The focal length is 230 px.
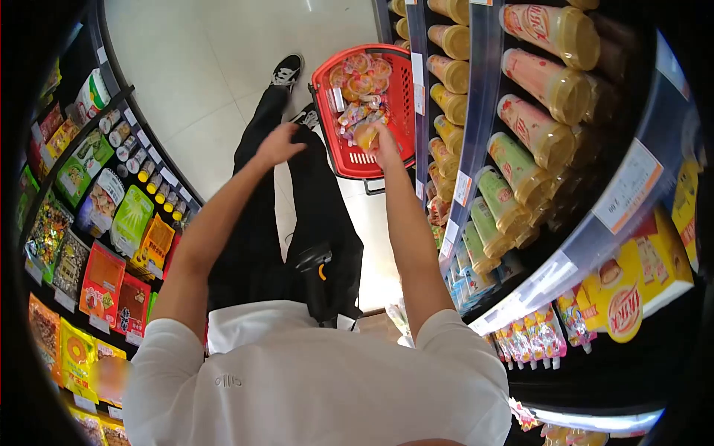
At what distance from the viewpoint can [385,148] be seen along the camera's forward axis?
51.1 cm

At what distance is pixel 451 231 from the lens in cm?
62.2

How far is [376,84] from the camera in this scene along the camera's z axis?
2.363 feet

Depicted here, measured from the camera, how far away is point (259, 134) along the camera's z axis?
58.2 cm

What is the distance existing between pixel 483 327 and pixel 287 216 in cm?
80.4

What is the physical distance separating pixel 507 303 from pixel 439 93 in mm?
513

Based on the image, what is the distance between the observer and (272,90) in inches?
25.67

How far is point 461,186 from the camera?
48.1 cm

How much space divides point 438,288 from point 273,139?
0.429 m

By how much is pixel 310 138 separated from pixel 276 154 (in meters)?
0.416

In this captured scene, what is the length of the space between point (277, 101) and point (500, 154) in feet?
2.226

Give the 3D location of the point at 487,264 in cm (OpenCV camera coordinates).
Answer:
(30.6, 10.3, 50.9)

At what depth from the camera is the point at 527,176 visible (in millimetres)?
287

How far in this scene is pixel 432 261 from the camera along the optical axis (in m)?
0.381

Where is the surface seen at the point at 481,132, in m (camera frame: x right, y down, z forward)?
(0.206, -0.163, 0.346)

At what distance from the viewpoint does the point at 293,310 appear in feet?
1.320

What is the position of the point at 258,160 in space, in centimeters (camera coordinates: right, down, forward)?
(-20.7, -12.2, 39.8)
